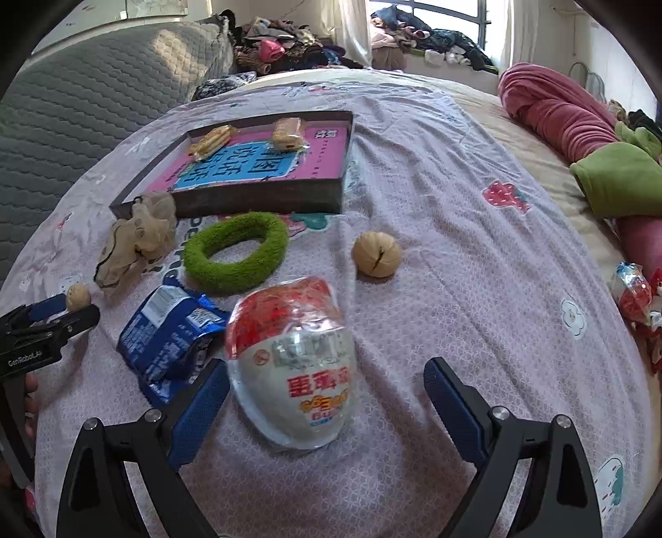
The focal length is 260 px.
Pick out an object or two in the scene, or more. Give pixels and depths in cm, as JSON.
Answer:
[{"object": "blue wrapper", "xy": [169, 344], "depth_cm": 11.3}, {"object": "egg-shaped snack pack", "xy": [294, 364], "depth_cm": 8.2}]

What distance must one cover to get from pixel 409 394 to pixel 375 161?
0.256 m

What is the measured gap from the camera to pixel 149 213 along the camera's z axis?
6.52 inches

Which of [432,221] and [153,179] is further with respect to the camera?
[153,179]

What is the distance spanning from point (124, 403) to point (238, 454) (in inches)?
3.34

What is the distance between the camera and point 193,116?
50.6 cm

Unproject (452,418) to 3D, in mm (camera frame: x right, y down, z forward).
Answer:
(47, 50, 80)

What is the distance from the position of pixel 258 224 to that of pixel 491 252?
0.602 feet

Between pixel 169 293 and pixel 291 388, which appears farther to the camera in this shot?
pixel 169 293

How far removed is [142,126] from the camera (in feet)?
2.035

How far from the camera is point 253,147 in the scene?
317 mm

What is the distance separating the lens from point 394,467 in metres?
0.094

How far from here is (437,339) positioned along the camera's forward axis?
130mm

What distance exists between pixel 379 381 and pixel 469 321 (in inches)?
2.64

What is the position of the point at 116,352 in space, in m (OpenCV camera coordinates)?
(-0.153, 0.046, 0.132)

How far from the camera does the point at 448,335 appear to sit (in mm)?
131

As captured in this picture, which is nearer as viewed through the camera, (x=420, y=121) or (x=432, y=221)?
(x=432, y=221)

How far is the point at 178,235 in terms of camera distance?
8.56 inches
